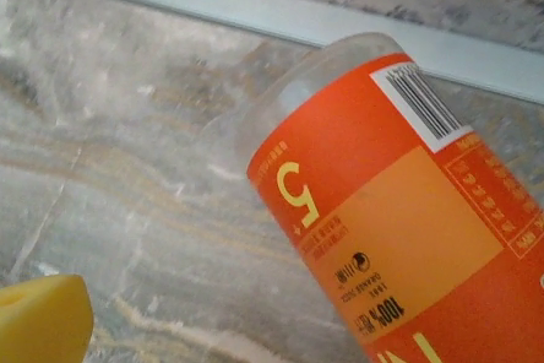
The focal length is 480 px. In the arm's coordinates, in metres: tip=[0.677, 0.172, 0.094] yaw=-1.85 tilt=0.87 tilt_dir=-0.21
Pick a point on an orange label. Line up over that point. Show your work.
Orange label: at (417, 245)
Spot straight below the gripper: (333, 298)
Offset right in the picture ≈ 0.020 m
Offset up in the picture ≈ 0.010 m
Picture right, in the arm's axes = (cos(yaw), sin(yaw)) = (cos(-1.85), sin(-1.85)) = (-0.276, -0.961)
Picture up, in the arm's axes = (-sin(yaw), cos(yaw)) = (0.961, -0.276)
Move = offset right × picture right + offset up × picture up = 0.020 × (-0.276, -0.961) + 0.010 × (0.961, -0.276) = (0.004, -0.022) m
New position = tip + move = (0.677, 0.172) + (0.004, -0.022) = (0.681, 0.150) m
Length of the move = √(0.004² + (-0.022)²) = 0.022 m
Lined up to begin with (within 0.02 m)? 0.022 ≥ 0.02, so no
